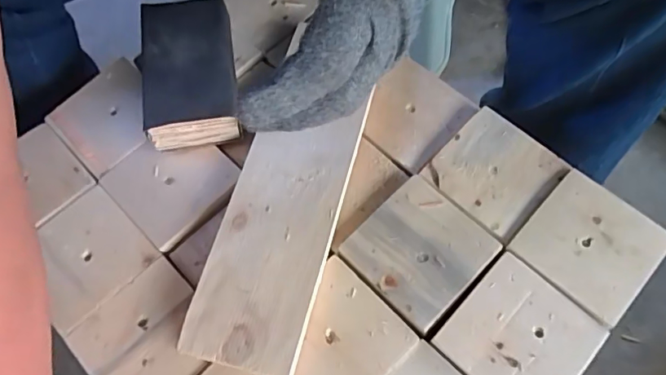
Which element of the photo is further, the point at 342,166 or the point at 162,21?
the point at 162,21

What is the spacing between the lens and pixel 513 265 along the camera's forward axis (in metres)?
0.365

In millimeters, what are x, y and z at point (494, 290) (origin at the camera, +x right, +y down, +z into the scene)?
(118, 76, 358)

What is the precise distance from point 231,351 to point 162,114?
197mm

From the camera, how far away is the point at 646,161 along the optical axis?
2.378 ft

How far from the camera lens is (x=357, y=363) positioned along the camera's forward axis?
1.146 feet

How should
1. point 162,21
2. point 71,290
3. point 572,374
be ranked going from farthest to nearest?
point 162,21, point 71,290, point 572,374

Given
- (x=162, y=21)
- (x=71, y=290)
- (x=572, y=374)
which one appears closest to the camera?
(x=572, y=374)

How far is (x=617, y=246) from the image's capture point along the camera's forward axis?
36.0 cm

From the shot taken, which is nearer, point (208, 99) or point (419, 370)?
point (419, 370)

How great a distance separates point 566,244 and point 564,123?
0.155 metres

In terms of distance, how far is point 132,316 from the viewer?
37.7cm

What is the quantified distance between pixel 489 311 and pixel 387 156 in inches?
5.90

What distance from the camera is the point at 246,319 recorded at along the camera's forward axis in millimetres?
350

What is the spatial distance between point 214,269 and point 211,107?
0.443 feet

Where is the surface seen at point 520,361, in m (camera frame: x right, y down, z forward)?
(0.129, 0.120, 0.336)

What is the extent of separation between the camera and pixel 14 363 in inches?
11.01

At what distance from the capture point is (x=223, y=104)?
41.2cm

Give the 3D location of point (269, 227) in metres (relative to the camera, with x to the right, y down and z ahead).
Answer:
(-0.048, 0.030, 0.379)

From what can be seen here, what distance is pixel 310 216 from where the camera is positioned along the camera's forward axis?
1.247 feet

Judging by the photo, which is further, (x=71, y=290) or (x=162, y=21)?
(x=162, y=21)

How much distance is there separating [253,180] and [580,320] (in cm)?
26.4

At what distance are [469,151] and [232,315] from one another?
22.8cm
